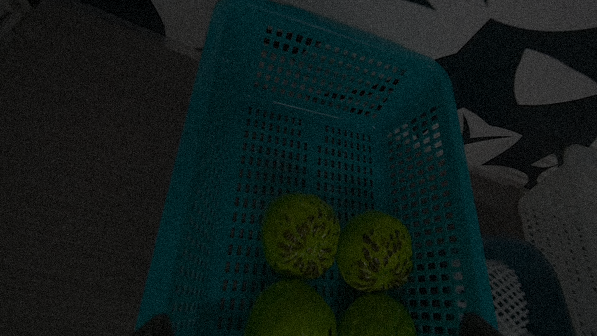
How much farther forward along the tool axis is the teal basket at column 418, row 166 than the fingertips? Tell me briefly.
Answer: Approximately 234 millimeters.
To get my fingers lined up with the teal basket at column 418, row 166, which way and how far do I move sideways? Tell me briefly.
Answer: 124 millimeters right or so.
